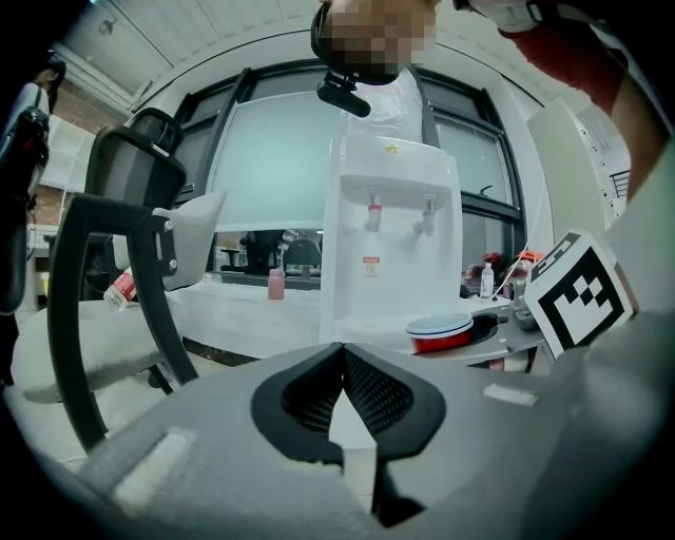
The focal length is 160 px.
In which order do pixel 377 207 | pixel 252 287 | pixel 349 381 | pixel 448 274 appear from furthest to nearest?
pixel 252 287 → pixel 448 274 → pixel 377 207 → pixel 349 381

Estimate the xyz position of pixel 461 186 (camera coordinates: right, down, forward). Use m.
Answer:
(0.894, -0.597, 0.925)

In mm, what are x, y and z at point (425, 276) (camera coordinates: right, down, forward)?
(188, 21, 323)

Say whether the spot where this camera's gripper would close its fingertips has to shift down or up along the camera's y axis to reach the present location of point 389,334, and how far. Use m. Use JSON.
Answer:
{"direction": "down", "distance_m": 0.077}

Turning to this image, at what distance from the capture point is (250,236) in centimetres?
101.4

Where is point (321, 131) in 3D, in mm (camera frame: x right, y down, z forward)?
(-132, -980, 936)

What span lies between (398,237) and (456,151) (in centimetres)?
129.7

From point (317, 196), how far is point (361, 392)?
3.418 ft

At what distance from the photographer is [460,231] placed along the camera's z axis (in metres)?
0.292

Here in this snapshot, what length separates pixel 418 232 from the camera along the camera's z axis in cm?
32.2

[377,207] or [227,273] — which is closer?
[377,207]

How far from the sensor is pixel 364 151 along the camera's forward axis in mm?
281

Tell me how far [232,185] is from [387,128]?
1150 millimetres

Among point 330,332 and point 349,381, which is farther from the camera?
point 330,332

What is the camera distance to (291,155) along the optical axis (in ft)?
3.122

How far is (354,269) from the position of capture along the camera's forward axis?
0.324 m

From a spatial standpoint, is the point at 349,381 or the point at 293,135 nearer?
the point at 349,381

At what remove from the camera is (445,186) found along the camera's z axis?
28.3 centimetres

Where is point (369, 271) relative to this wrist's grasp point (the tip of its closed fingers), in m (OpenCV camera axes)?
(0.054, -0.044, 0.215)

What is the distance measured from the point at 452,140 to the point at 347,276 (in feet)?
4.873

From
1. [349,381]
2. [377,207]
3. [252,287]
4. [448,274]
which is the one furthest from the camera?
[252,287]

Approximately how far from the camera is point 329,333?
300 mm

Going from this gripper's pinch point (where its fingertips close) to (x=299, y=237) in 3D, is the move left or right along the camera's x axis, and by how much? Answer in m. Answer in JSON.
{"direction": "left", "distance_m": 0.269}

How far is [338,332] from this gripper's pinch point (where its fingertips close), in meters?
0.203

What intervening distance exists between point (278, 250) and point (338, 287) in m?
0.829

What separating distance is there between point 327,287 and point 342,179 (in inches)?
8.39

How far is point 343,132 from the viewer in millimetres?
369
